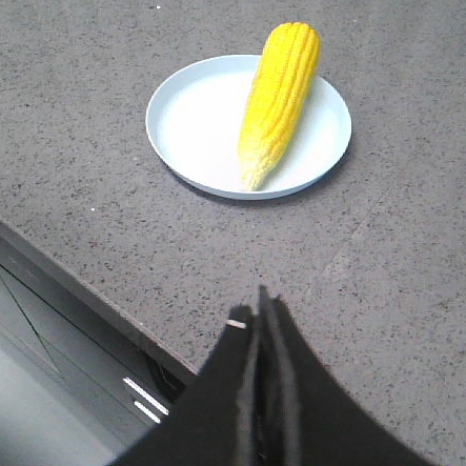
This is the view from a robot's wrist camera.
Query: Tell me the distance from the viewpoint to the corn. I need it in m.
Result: about 0.442 m
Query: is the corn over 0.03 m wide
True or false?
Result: true
